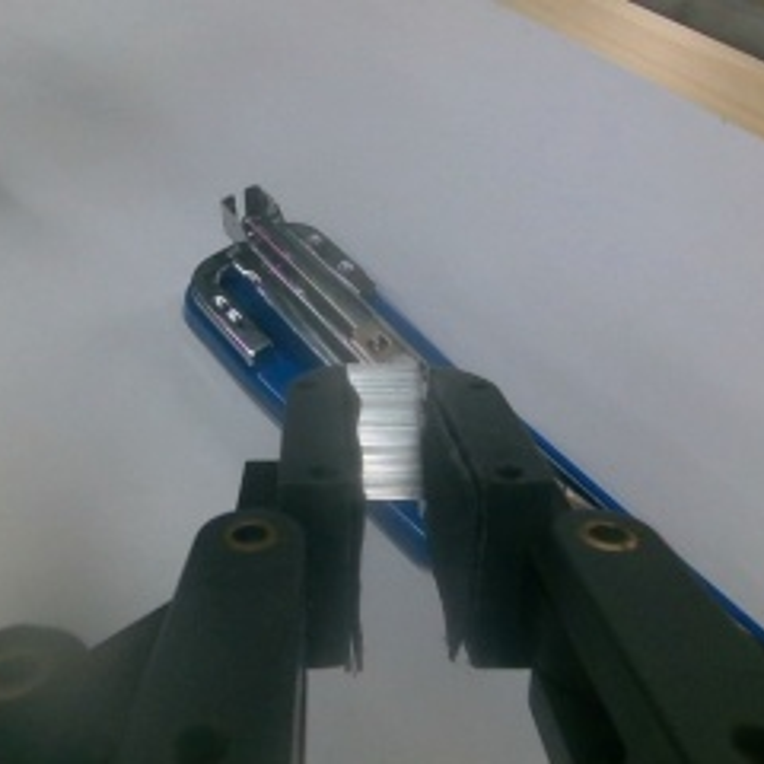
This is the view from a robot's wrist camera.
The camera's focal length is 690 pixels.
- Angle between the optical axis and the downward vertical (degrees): 36
